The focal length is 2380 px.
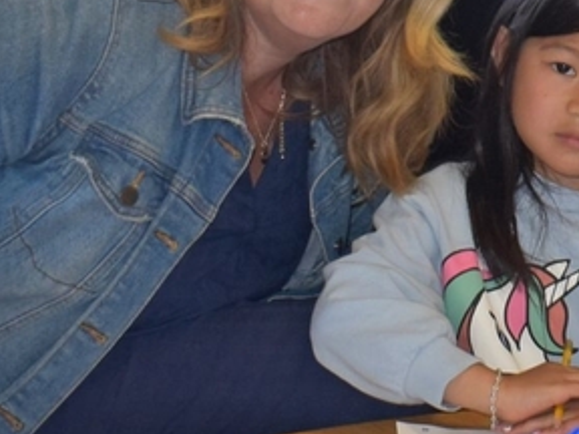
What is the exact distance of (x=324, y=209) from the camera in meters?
2.10

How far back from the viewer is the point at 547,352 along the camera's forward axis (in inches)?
75.3

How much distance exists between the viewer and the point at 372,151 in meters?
2.04

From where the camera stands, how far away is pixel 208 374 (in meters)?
1.98

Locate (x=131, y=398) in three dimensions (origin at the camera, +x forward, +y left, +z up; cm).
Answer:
(200, 13, -15)

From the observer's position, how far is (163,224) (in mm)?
2014

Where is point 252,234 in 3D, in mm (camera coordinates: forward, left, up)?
(2106, 31, -15)

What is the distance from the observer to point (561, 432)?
1676mm

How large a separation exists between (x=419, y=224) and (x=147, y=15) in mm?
282

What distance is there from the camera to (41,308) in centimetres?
199

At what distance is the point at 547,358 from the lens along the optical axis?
1917 millimetres

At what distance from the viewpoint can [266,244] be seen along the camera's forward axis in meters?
2.12

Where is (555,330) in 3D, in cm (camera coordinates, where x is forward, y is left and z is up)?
(193, -22, -9)
